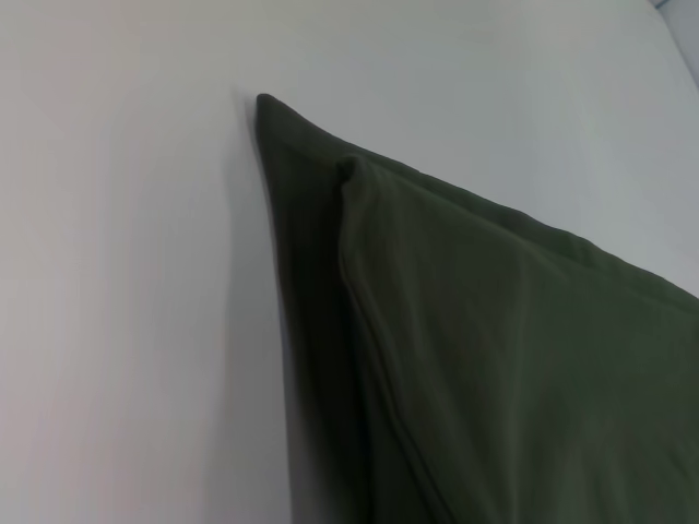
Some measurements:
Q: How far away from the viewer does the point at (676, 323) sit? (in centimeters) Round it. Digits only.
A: 48
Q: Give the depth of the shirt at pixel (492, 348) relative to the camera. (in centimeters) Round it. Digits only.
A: 31
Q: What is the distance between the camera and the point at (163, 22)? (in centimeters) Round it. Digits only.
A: 27
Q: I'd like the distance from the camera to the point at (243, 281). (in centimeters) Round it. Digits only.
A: 24
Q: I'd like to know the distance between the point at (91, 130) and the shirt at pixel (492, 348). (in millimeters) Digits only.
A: 195
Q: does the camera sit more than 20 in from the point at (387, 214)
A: No.
